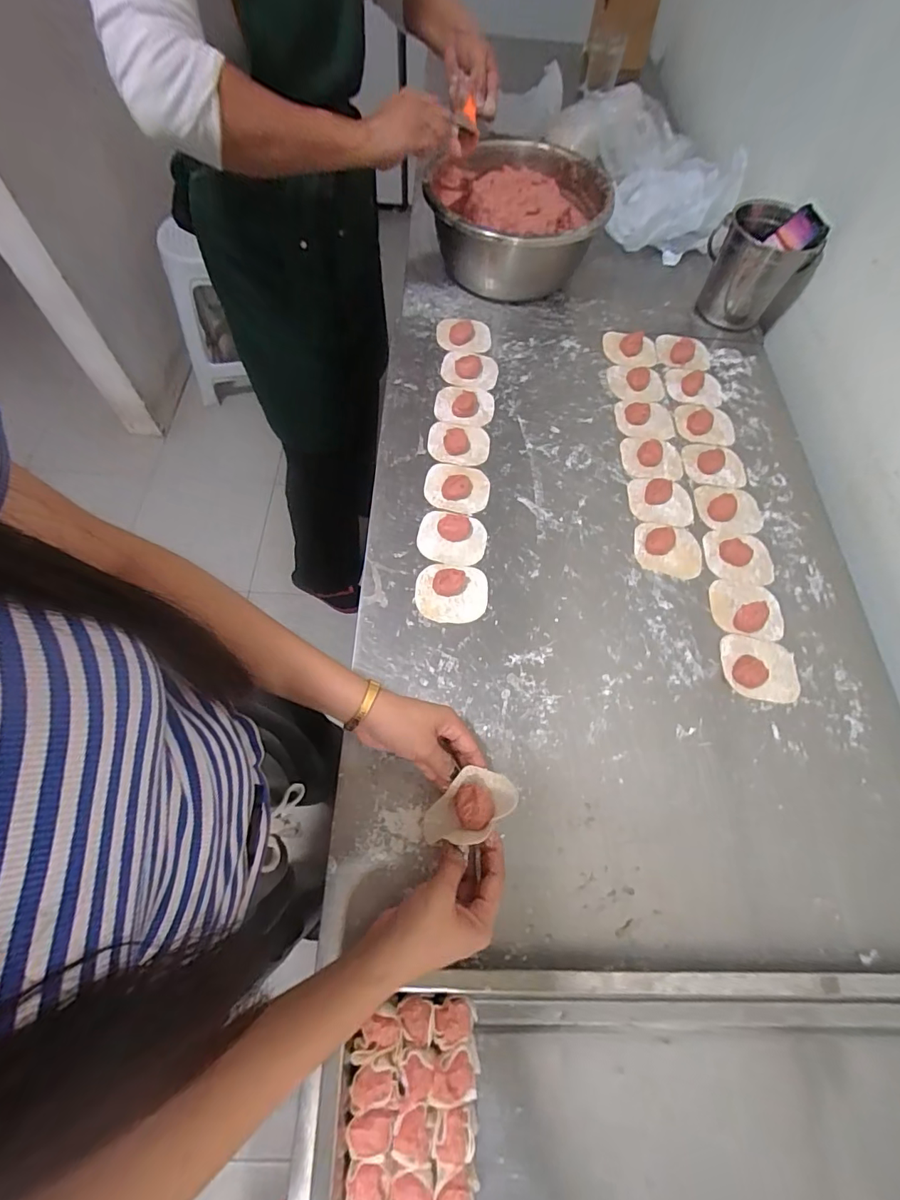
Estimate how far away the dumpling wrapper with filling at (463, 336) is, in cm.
76.4
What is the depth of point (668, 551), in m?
0.604
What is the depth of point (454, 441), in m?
0.663
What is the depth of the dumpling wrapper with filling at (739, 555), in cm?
61.1
